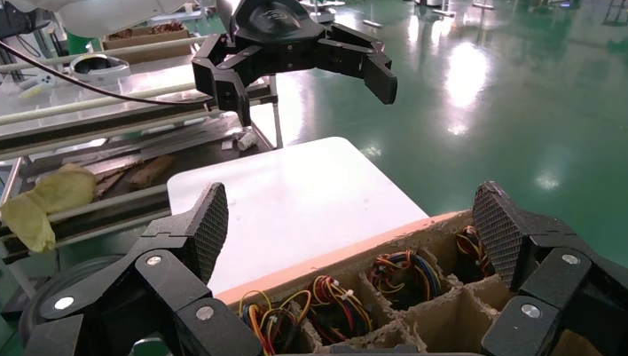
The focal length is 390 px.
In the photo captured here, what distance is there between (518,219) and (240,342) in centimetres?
8.9

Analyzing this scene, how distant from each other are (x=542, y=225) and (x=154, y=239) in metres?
0.114

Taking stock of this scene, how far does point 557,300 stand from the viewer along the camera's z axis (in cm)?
8.1

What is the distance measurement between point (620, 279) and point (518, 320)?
0.118ft

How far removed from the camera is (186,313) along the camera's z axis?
3.26 inches

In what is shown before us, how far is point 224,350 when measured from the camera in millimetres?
74

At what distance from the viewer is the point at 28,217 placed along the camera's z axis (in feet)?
4.449

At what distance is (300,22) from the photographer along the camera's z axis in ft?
0.968

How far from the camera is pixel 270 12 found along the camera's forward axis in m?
0.288

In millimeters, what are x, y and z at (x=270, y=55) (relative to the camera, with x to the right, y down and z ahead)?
(-32, -91, 288)

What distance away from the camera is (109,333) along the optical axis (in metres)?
0.093

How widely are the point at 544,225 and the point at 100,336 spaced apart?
12.2 cm

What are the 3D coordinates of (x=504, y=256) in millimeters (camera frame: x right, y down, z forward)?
(60, 25, 120)

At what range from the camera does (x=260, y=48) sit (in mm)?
278

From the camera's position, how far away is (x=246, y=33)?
28.6 centimetres

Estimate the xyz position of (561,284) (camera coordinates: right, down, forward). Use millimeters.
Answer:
(56, 24, 86)
